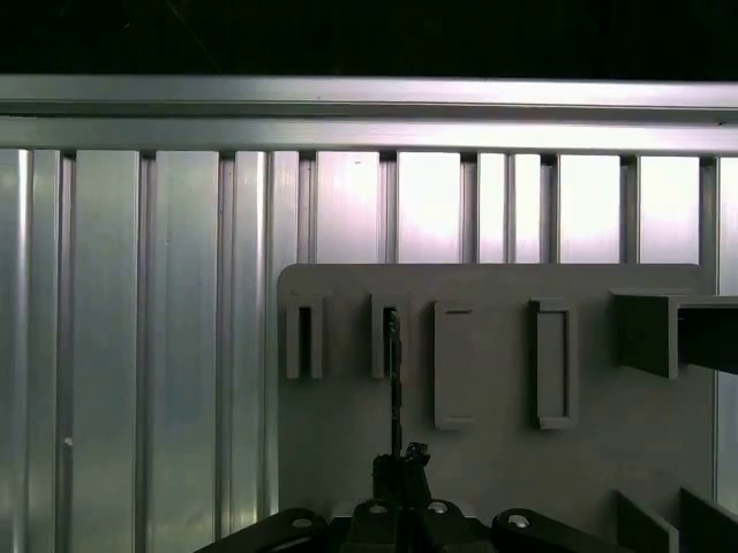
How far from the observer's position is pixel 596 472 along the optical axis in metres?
0.217

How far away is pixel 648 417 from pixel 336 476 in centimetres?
15.3

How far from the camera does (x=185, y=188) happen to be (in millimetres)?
223

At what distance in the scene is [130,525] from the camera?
0.222 meters

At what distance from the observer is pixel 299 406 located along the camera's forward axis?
0.712ft

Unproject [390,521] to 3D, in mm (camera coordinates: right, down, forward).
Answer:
(5, 54, 102)

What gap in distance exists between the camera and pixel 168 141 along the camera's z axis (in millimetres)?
223

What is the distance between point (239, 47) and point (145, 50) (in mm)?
213

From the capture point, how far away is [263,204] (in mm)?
223

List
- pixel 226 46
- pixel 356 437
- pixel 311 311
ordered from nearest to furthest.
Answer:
pixel 311 311
pixel 356 437
pixel 226 46

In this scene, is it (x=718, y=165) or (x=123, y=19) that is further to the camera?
(x=123, y=19)

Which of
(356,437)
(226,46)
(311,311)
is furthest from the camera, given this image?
(226,46)

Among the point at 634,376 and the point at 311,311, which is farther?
the point at 634,376

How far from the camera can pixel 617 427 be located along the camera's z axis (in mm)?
217

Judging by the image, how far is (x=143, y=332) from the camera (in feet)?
0.728

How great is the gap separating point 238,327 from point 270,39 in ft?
3.198

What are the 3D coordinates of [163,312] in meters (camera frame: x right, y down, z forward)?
(-0.101, 0.015, 0.222)

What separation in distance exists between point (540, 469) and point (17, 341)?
262 millimetres

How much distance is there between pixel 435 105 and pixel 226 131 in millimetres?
103

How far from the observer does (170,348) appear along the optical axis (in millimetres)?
222

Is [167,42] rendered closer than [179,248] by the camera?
No

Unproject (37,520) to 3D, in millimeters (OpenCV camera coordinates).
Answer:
(-163, 118, 222)

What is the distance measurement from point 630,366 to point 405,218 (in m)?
0.124
